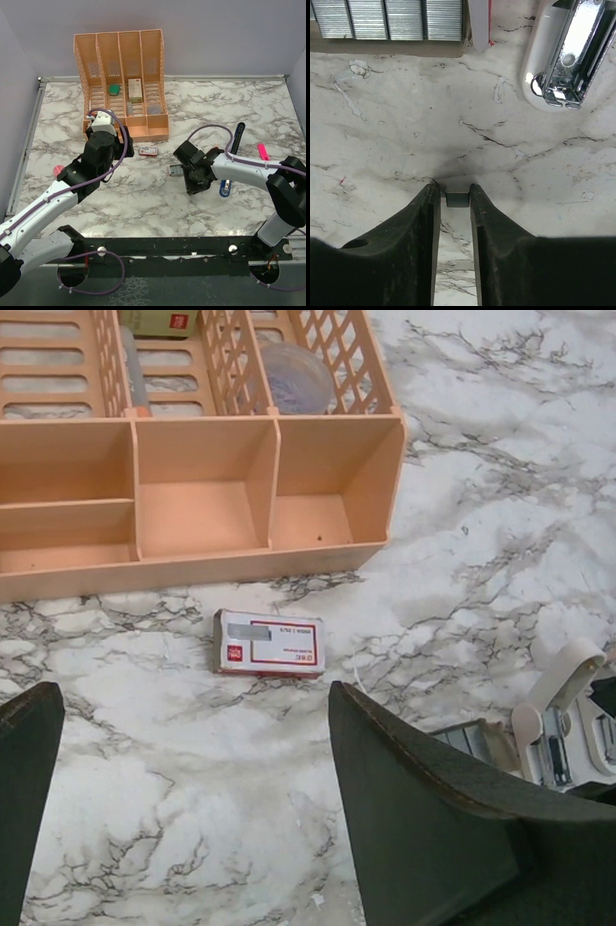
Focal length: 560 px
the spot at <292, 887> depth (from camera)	320 mm
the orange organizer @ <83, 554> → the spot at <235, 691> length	126 mm
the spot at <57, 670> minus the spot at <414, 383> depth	-181 mm
